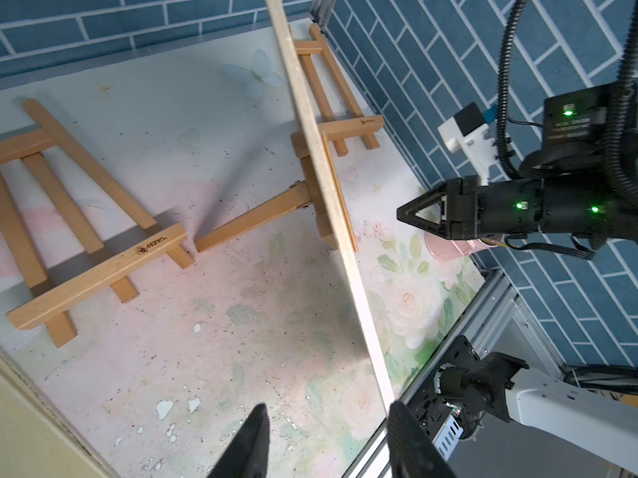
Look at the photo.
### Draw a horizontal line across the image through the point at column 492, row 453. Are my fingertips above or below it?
The fingertips appear above the point at column 492, row 453 in the image.

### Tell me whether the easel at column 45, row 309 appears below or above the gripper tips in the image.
The easel at column 45, row 309 appears above the gripper tips in the image.

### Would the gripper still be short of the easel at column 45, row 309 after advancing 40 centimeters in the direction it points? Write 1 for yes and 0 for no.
0

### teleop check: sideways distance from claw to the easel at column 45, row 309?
To line the gripper up with the easel at column 45, row 309, it needs to move 32 centimeters left.

